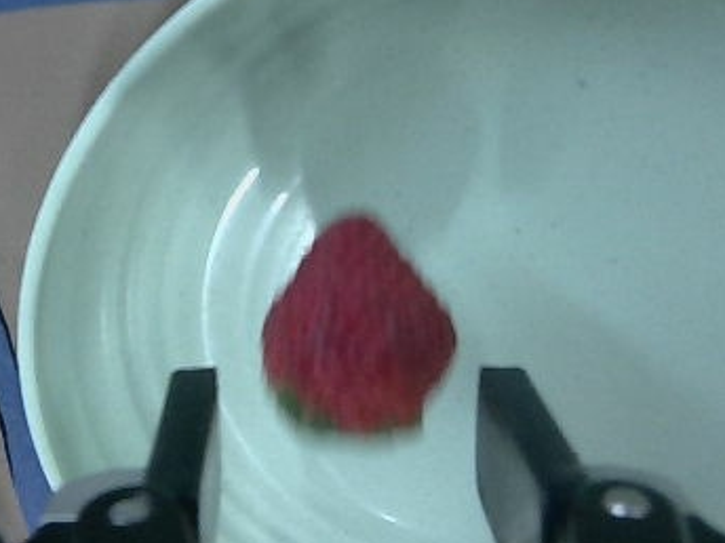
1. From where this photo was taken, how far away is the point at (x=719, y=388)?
0.202 m
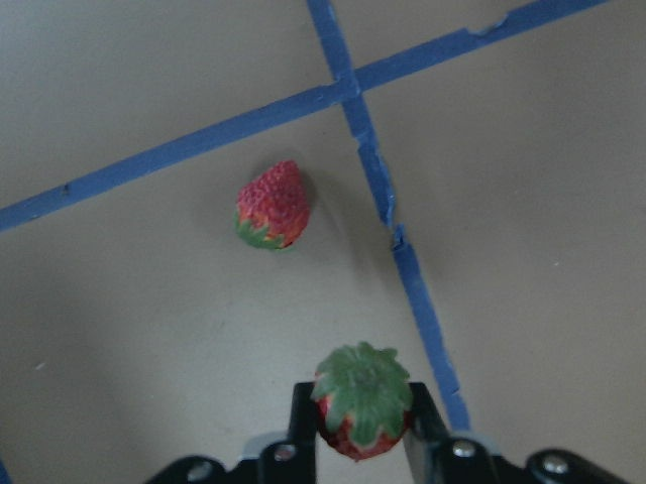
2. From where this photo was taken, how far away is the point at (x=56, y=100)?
0.210 m
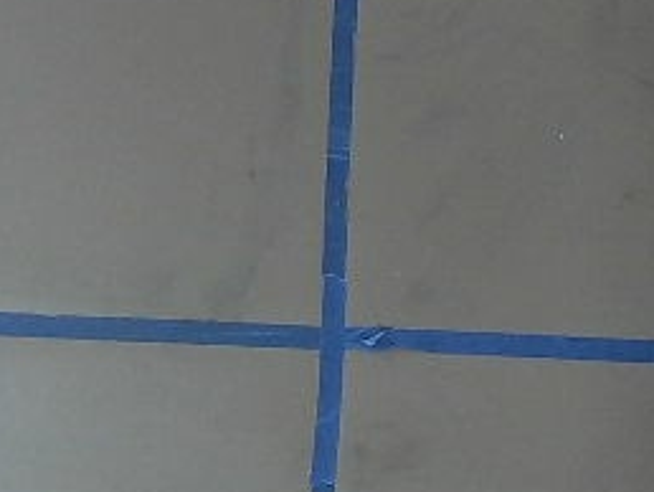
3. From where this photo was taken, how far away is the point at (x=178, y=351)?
0.495 m
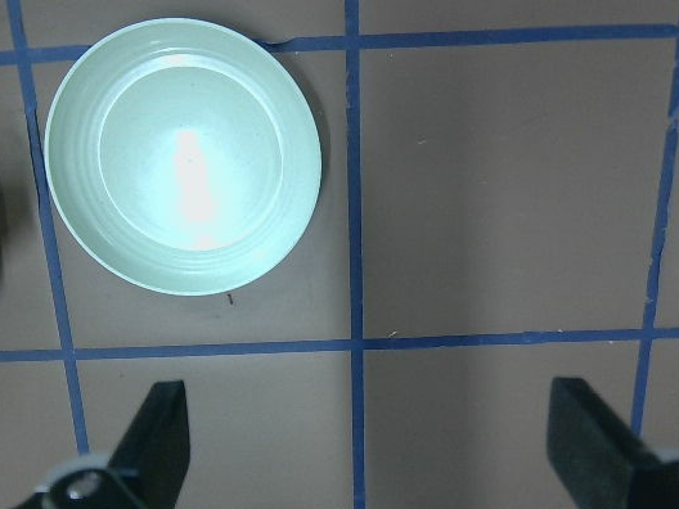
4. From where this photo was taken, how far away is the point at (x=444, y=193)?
0.463 m
